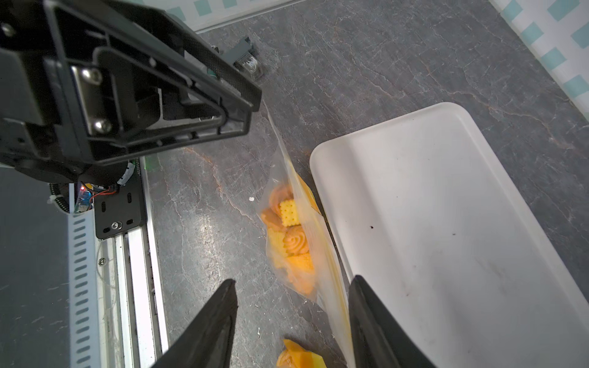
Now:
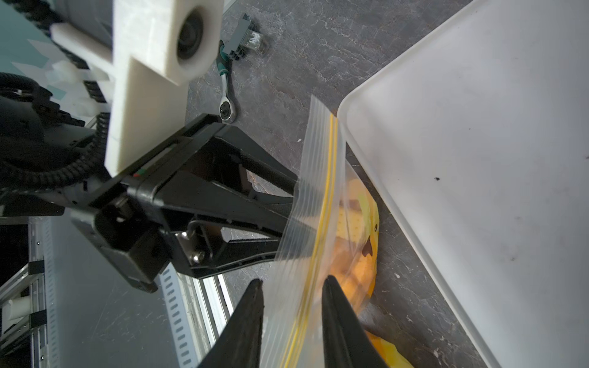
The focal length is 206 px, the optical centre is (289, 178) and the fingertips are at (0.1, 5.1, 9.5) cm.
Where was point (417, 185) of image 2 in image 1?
[357, 228]
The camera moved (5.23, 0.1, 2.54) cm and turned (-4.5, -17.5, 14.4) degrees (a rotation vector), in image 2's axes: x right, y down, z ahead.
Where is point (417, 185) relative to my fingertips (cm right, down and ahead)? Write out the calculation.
Same point in image 1: (357, 228)
Lens distortion: small
Without the rotation = (357, 228) rotated by (4.5, 17.5, -14.4) degrees = (446, 188)
Disparity in x = 446 - 417 = 29 px
Pixels from centre = 446 - 289 = 157 px
Depth = (focal length × move right - pixels from centre × move ahead) / disparity = (206 × 5.23 - 157 × 2.54) / 29 = (1077.38 - 398.78) / 29 = 678.6 / 29 = 23.4 cm
Right of the camera = (x - centre x) × depth / focal length = (417 - 289) × 23.4 / 206 = 14.5 cm
Down from the camera = (y - centre y) × depth / focal length = (185 - 178) × 23.4 / 206 = 0.8 cm
From the fingertips = (right, down, depth) - fingertips = (14.5, 0.8, 23.4) - (0.1, 5.1, 9.5) = (14.4, -4.3, 13.9) cm
Would the fingertips close on that exact spot? no
